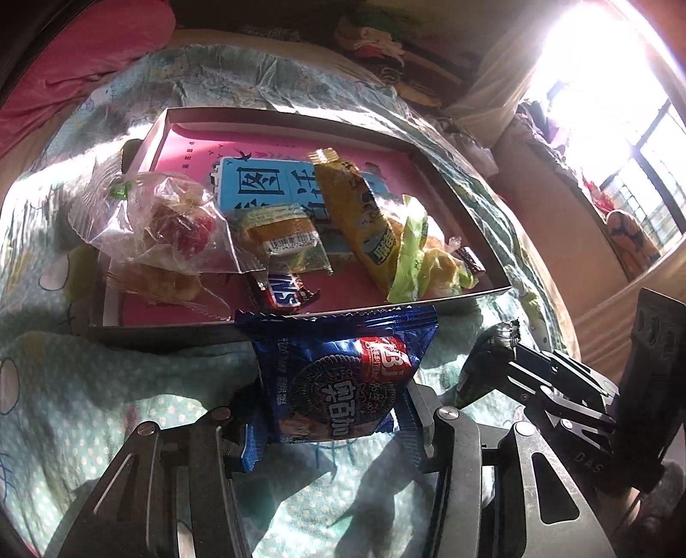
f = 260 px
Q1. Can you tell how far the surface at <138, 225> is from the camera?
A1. 6.9 centimetres, roughly.

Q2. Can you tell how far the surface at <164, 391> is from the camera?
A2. 9.5 centimetres, roughly.

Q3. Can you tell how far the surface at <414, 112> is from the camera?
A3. 64.9 centimetres, roughly.

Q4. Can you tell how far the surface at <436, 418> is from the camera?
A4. 7.4 centimetres, roughly.

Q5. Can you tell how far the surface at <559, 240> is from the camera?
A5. 112.5 centimetres, roughly.

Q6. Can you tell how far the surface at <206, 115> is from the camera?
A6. 19.3 centimetres, roughly.

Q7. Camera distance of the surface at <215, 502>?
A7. 4.2 centimetres or so.

